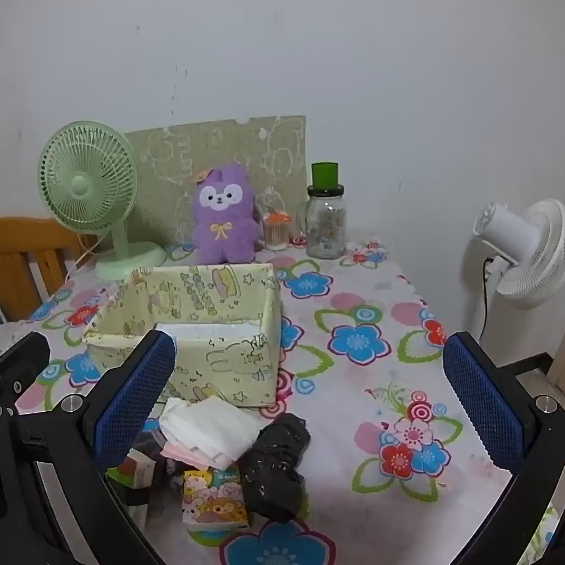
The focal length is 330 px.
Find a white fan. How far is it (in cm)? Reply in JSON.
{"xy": [537, 245], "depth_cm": 62.3}
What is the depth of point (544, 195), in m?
0.813
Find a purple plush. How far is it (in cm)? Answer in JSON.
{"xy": [227, 230], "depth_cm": 62.1}
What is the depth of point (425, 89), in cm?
68.7
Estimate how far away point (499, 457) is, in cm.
6.1
